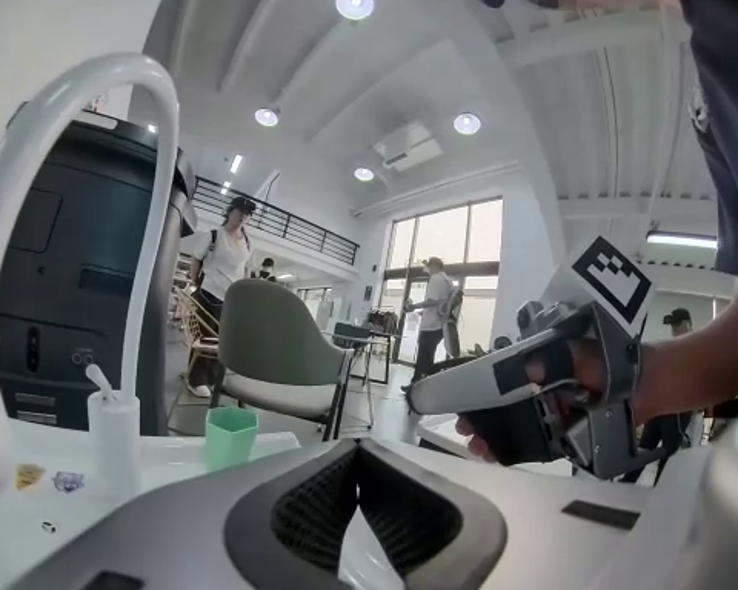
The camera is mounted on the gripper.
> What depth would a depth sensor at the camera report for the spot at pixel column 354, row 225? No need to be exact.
Approximately 6.87 meters.
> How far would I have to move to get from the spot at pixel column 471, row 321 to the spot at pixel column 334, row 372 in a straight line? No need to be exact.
Approximately 4.65 meters.
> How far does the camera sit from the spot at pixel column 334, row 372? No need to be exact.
Approximately 0.67 meters.
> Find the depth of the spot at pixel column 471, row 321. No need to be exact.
Approximately 4.72 meters.
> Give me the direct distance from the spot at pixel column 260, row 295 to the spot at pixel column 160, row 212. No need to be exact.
Approximately 0.41 meters.
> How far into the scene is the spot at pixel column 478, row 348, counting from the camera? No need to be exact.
Approximately 2.27 meters.
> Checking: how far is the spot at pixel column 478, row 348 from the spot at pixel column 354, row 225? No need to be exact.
Approximately 5.52 meters.
